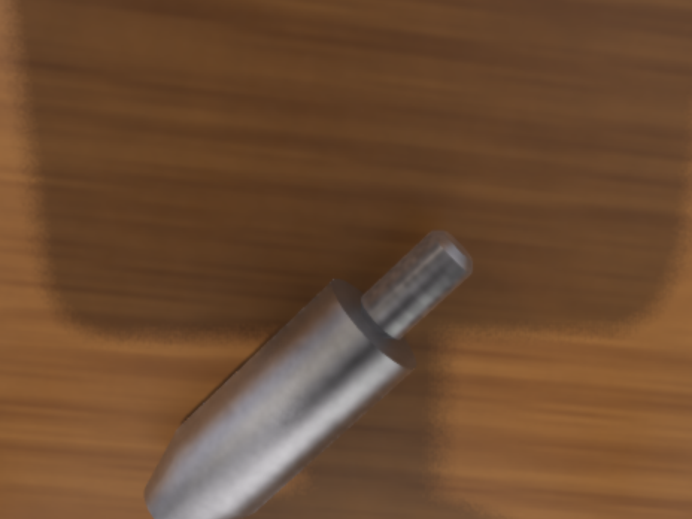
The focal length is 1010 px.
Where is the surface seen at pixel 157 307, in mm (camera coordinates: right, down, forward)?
(-19, 5, 101)

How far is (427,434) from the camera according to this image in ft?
0.358

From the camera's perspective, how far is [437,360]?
106mm

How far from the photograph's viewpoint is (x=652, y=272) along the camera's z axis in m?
0.103

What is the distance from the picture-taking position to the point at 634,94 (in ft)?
0.316

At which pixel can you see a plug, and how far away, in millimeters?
(299, 392), 93 millimeters

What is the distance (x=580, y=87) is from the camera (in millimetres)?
96

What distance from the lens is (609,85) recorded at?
0.096 meters

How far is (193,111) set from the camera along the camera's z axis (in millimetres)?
94

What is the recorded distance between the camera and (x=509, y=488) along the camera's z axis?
0.369 feet

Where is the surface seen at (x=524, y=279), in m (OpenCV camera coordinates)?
(0.018, 0.002, 0.103)
